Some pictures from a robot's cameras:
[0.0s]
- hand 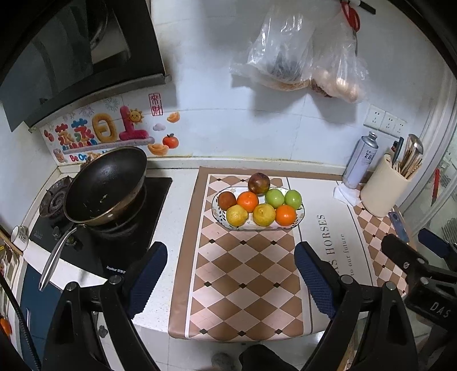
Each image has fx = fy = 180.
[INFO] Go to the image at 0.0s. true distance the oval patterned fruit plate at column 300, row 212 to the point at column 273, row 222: 9.0 centimeters
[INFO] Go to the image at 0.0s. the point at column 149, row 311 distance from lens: 31.6 centimeters
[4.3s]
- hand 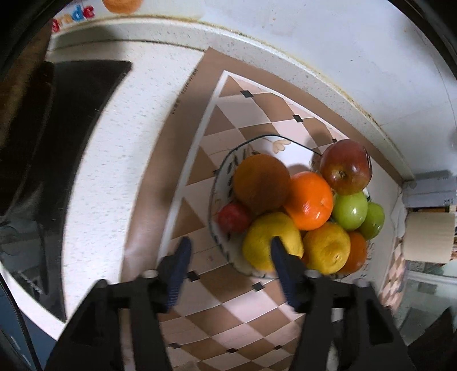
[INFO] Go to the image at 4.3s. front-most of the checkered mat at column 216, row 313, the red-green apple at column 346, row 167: the red-green apple
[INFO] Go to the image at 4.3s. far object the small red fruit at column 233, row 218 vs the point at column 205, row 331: the point at column 205, row 331
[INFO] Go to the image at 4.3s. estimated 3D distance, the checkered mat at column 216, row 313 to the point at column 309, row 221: 15.6 centimeters
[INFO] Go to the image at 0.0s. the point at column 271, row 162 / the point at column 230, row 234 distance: 31.8 centimeters
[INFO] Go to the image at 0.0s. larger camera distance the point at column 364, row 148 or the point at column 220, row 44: the point at column 364, row 148
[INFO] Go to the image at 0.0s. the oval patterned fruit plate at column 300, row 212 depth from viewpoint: 49.7 centimeters
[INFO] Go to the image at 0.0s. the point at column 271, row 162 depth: 63.6 centimeters
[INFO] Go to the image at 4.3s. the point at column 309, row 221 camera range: 16.0 centimeters
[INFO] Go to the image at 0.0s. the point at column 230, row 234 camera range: 47.4 centimeters
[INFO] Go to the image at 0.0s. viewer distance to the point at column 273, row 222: 48.5 centimeters
